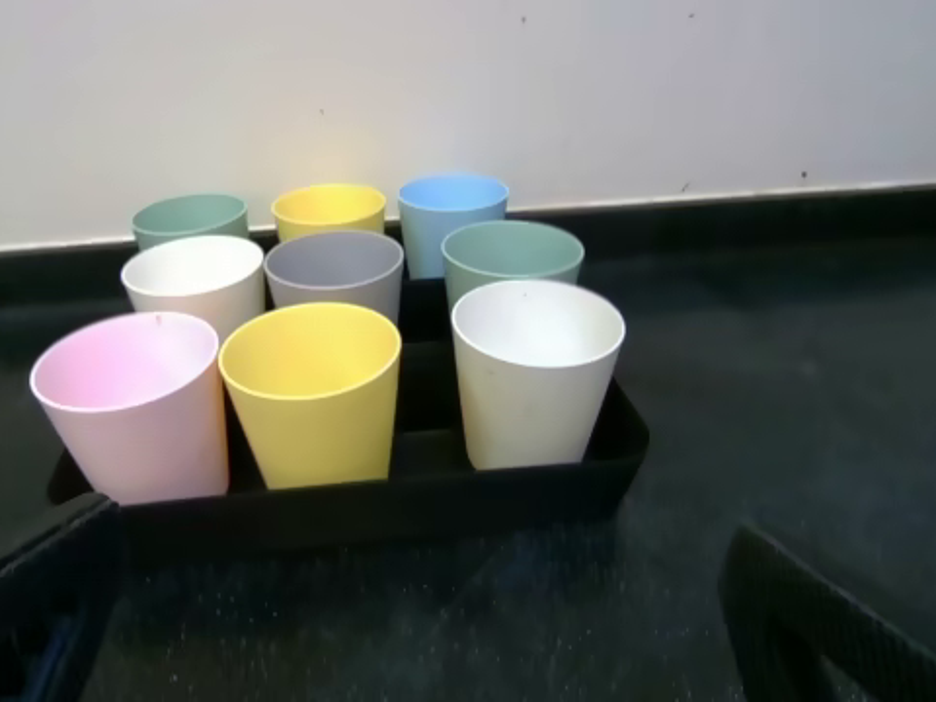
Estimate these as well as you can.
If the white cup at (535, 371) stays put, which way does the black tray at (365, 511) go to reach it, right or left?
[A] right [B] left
[A] right
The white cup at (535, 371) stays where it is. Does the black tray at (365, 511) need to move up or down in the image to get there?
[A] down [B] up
[B] up
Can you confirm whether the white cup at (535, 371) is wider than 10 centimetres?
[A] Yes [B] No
[B] No
